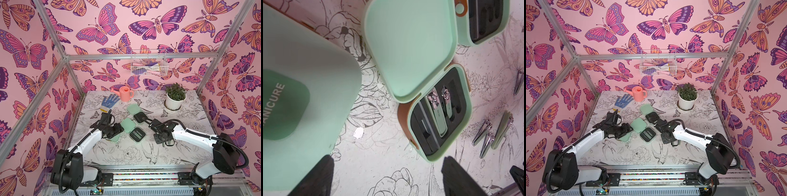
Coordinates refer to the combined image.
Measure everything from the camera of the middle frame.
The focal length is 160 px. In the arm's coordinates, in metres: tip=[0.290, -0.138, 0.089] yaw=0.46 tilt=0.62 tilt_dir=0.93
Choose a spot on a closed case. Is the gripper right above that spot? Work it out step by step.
Closed case: pixel (265, 104)
Spot straight below the gripper: (347, 115)
Offset right in the image ≈ -0.059 m
Offset up in the image ≈ 0.032 m
Image right, in the arm's axes = (cos(yaw), sin(yaw)) = (cos(0.46), sin(0.46)) = (0.896, 0.444)
Image up, in the arm's axes = (-sin(yaw), cos(yaw)) = (-0.444, 0.896)
Move = offset right * image right + offset up * image up = -0.059 * (0.896, 0.444) + 0.032 * (-0.444, 0.896) = (-0.067, 0.002) m
Goal = tip + move = (0.290, -0.138) + (-0.067, 0.002) = (0.223, -0.136) m
Distance to move = sqrt((-0.067)^2 + 0.002^2) = 0.067 m
Lined up (within 0.02 m)? 0.067 >= 0.02, so no
